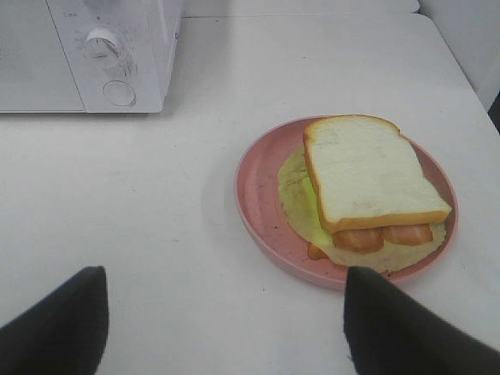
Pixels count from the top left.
What is the lateral distance, with direction, from the gripper tips to the sandwich @ (372,172), in inches? Reply in plain English.
Answer: The side-to-side move that centers the gripper on the sandwich @ (372,172) is 5.6 in right.
What's the along-axis gap between the gripper tips and the sandwich @ (372,172), in inches? Reply in plain English.
Answer: The remaining forward travel before the fingers are even with the sandwich @ (372,172) is 10.8 in.
How far is the pink plate @ (248,194) from the end effector fingertips, in inches? Reply in plain English.
Answer: From the fingertips, the distance to the pink plate @ (248,194) comes to 12.7 in.
